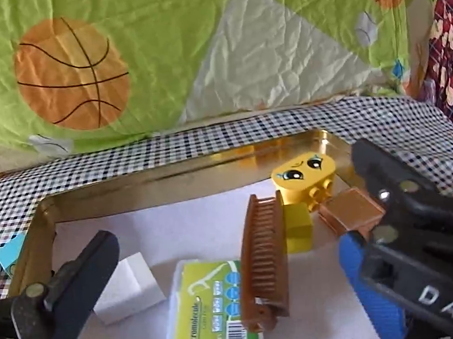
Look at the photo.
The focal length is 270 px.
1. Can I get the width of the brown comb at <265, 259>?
Approximately 1.0 in
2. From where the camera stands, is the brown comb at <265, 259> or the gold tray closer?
The brown comb
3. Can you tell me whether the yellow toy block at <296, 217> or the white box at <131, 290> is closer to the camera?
The white box
